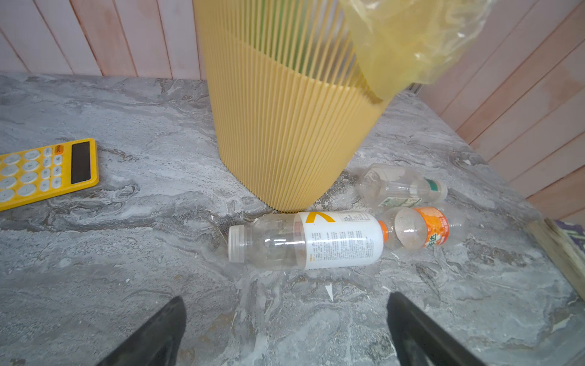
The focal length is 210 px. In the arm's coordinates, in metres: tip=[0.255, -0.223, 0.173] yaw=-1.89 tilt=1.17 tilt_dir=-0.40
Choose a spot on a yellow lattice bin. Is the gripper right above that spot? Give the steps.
Yellow lattice bin: pixel (285, 127)
Where the gripper would land: (257, 340)
Error right in the image ≈ 0.000 m
Error up in the image ≈ 0.143 m
Image right, in the arm's axes = (cos(yaw), sin(yaw)) = (cos(-1.89), sin(-1.89)) = (-0.314, -0.949)
Image up, in the arm's axes = (-sin(yaw), cos(yaw)) = (0.949, -0.314)
Move = error right × image right + error up × image up = 0.000 × (-0.314, -0.949) + 0.143 × (0.949, -0.314) = (0.136, -0.045) m
Goal = tip + move = (0.255, -0.223) + (0.136, -0.045) = (0.391, -0.268) m
Distance to move = √(0.136² + (-0.045)²) = 0.143 m
Lined up (within 0.02 m)? 0.143 ≥ 0.02, so no
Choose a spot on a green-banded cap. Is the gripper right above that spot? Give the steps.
Green-banded cap: pixel (436, 187)
Where the gripper would land: (257, 340)
Error right in the image ≈ 0.285 m
Error up in the image ≈ 0.203 m
Image right, in the arm's axes = (cos(yaw), sin(yaw)) = (cos(-1.89), sin(-1.89)) = (-0.314, -0.949)
Image up, in the arm's axes = (-sin(yaw), cos(yaw)) = (0.949, -0.314)
Move = error right × image right + error up × image up = 0.285 × (-0.314, -0.949) + 0.203 × (0.949, -0.314) = (0.103, -0.334) m
Goal = tip + move = (0.255, -0.223) + (0.103, -0.334) = (0.358, -0.557) m
Distance to move = √(0.103² + (-0.334)²) = 0.350 m
Lined up (within 0.02 m)? 0.350 ≥ 0.02, so no
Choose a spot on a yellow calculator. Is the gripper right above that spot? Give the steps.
Yellow calculator: pixel (47, 170)
Where the gripper would land: (257, 340)
Error right in the image ≈ -0.287 m
Error up in the image ≈ 0.161 m
Image right, in the arm's axes = (cos(yaw), sin(yaw)) = (cos(-1.89), sin(-1.89)) = (-0.314, -0.949)
Image up, in the arm's axes = (-sin(yaw), cos(yaw)) = (0.949, -0.314)
Move = error right × image right + error up × image up = -0.287 × (-0.314, -0.949) + 0.161 × (0.949, -0.314) = (0.243, 0.222) m
Goal = tip + move = (0.255, -0.223) + (0.243, 0.222) = (0.498, -0.001) m
Distance to move = √(0.243² + 0.222²) = 0.329 m
Lined up (within 0.02 m)? 0.329 ≥ 0.02, so no
